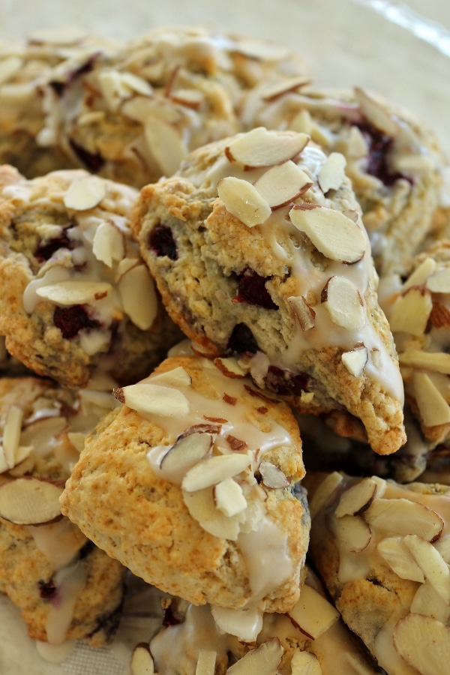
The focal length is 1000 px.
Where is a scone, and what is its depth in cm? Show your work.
Position in the image: (276, 275)
Edge pixels: (190, 156), (400, 446)
Apparent size = sqrt((400 - 190)**2 + (446 - 156)**2) = 358 px
True size ~ 7.5 cm
Distance = focal length * true size / apparent size = 1000 * 7.5 / 358 = 20.9 cm
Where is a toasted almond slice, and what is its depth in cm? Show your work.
Position in the image: (265, 148)
Edge pixels: (225, 153), (307, 142)
Apparent size = sqrt((307 - 225)**2 + (153 - 142)**2) = 83 px
True size ~ 1.8 cm
Distance = focal length * true size / apparent size = 1000 * 1.8 / 83 = 21.7 cm
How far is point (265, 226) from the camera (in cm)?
20.5
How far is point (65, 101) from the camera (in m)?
0.28
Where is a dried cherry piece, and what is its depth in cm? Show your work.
Position in the image: (73, 320)
Edge pixels: (53, 319), (99, 323)
Apparent size = sqrt((99 - 53)**2 + (323 - 319)**2) = 46 px
True size ~ 1.0 cm
Distance = focal length * true size / apparent size = 1000 * 1.0 / 46 = 21.7 cm
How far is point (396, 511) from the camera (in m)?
0.21
